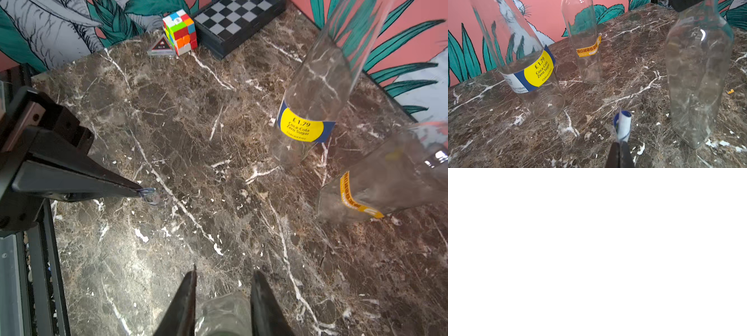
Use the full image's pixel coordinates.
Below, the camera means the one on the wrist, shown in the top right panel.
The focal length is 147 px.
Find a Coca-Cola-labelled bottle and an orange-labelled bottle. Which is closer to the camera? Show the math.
Coca-Cola-labelled bottle: at (520, 48), depth ≈ 21.9 cm
Orange-labelled bottle: at (583, 14), depth ≈ 27.2 cm
Comparison: 21.9 < 27.2
Answer: Coca-Cola-labelled bottle
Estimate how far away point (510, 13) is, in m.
0.203
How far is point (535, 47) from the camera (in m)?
0.236
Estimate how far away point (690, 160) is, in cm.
23.7
